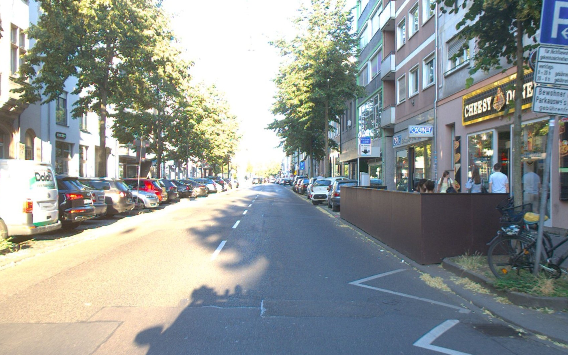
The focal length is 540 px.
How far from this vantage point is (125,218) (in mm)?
20420

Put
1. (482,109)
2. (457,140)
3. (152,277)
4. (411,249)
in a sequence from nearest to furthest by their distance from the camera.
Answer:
1. (152,277)
2. (411,249)
3. (482,109)
4. (457,140)

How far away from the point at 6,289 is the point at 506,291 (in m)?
6.77

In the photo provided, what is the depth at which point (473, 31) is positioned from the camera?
8.87 meters

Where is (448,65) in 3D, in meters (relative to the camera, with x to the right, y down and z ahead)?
(6.67, -4.31, 21.75)

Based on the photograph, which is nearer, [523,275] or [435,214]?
[523,275]

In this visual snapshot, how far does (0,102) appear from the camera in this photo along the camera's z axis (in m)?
23.0

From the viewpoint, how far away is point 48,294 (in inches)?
280

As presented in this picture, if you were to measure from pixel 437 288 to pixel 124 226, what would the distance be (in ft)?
40.1

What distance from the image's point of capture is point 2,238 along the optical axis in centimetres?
1100

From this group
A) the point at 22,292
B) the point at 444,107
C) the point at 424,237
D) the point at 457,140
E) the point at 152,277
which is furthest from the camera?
the point at 444,107

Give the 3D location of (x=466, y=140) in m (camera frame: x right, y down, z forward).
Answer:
(6.62, -1.28, 19.45)

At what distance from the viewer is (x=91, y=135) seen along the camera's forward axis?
3626 centimetres

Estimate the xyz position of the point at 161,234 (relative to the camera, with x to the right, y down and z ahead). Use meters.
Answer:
(-3.23, 1.44, 14.19)

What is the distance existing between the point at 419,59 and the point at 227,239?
16382 mm

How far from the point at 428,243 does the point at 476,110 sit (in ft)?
32.1

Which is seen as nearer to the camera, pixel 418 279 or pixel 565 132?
pixel 418 279

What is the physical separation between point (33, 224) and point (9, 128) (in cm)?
1515

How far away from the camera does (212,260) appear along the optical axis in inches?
380

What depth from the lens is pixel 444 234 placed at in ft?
32.1

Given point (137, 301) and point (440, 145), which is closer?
point (137, 301)

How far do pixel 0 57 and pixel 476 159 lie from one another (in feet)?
65.9

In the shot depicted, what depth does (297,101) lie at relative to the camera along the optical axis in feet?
109
